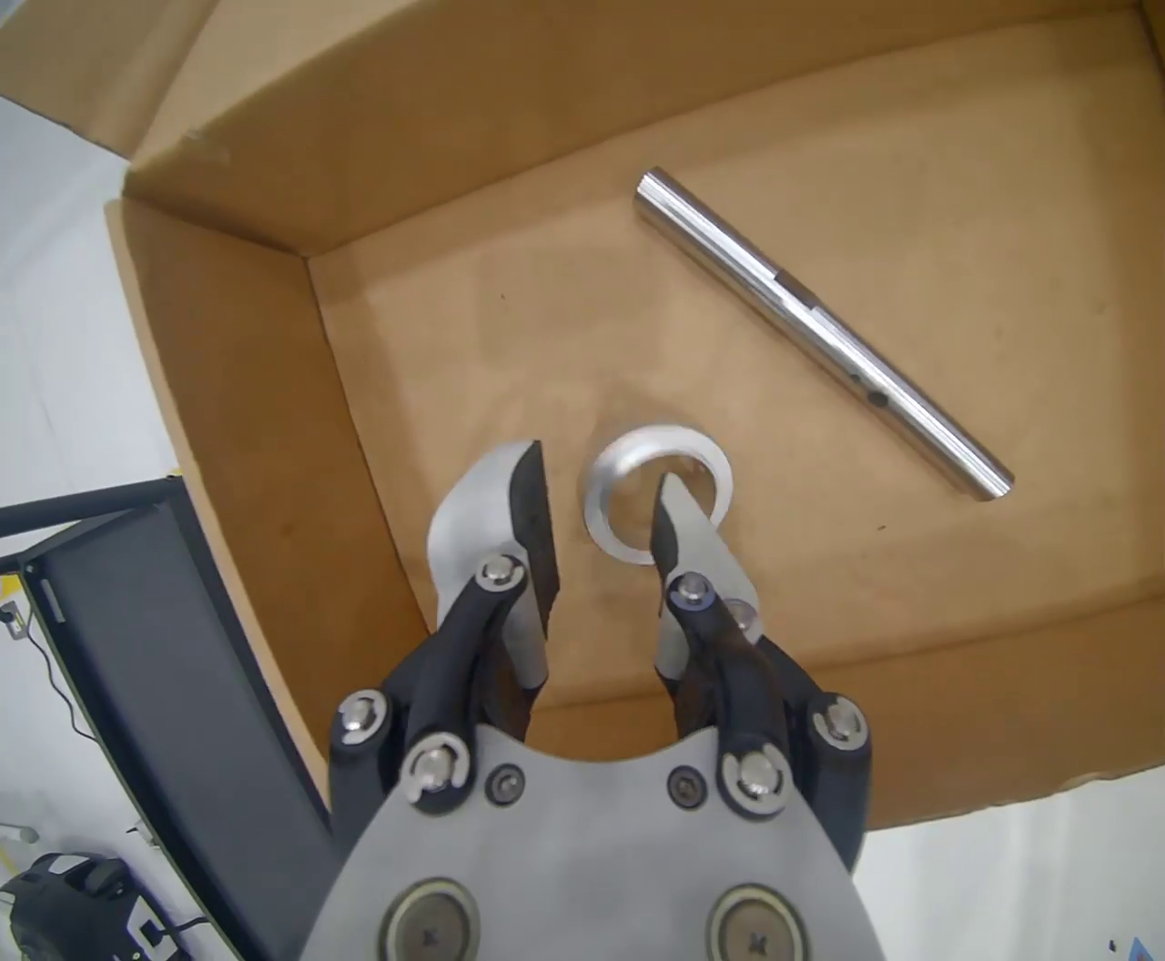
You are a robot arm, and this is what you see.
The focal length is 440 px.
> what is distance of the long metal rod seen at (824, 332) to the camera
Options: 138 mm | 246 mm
138 mm
